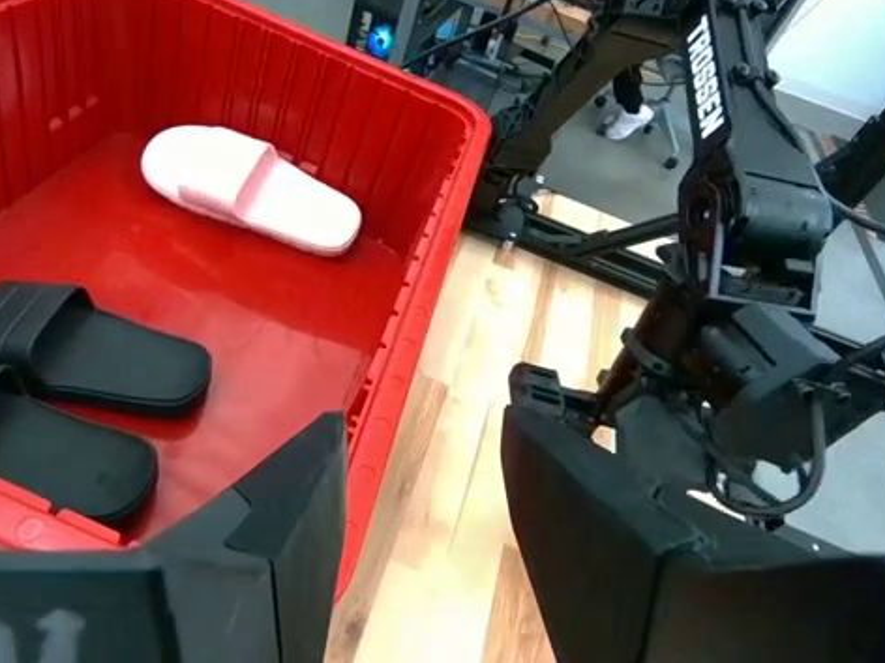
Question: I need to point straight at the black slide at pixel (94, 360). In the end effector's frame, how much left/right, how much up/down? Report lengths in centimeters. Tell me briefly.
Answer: You'd move 24 centimeters to the left and 13 centimeters down.

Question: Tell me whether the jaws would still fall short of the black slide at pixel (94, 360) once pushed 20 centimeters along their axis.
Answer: Yep

